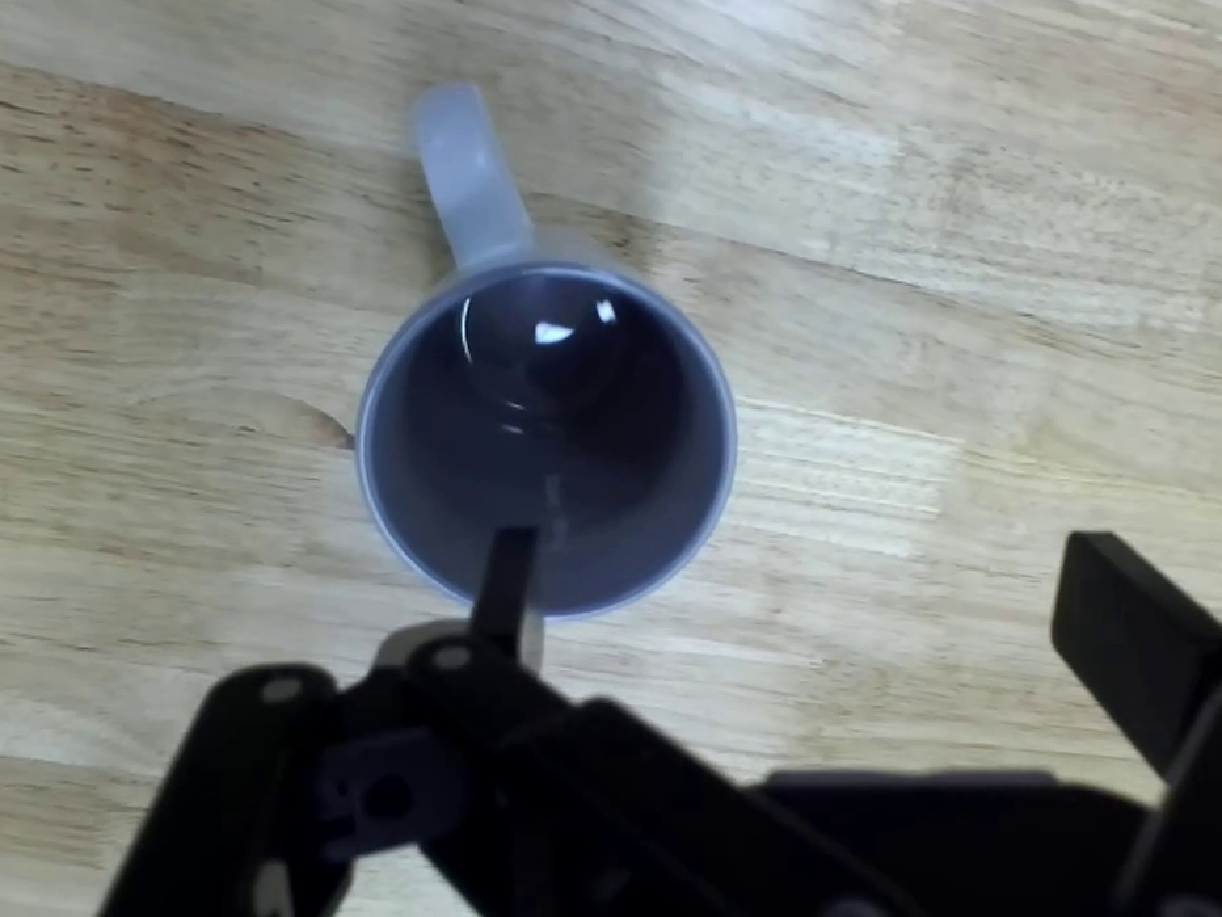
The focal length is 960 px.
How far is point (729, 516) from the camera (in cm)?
36.4
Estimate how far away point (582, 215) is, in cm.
31.9
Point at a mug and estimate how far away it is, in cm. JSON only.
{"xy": [547, 413], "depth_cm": 31.7}
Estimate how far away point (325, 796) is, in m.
0.109
